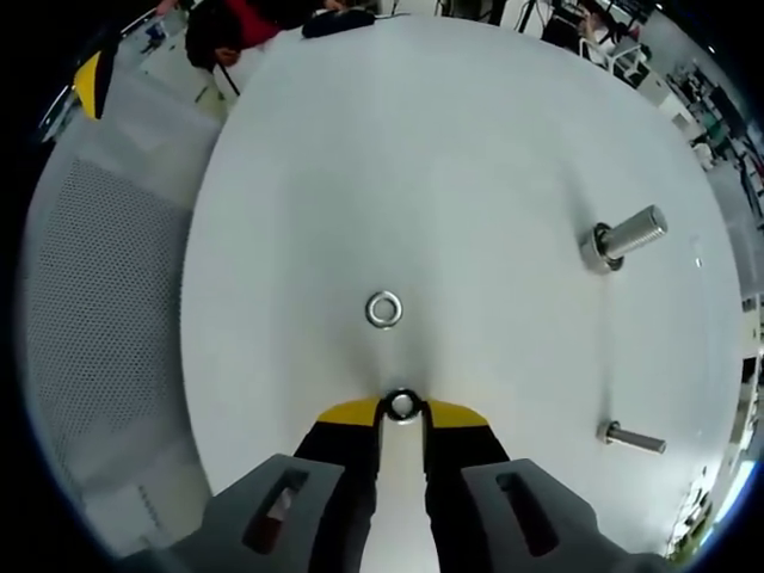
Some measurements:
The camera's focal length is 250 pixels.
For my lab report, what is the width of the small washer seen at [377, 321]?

Probably around 1.9cm.

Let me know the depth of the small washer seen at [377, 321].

I'd estimate 12.6cm.

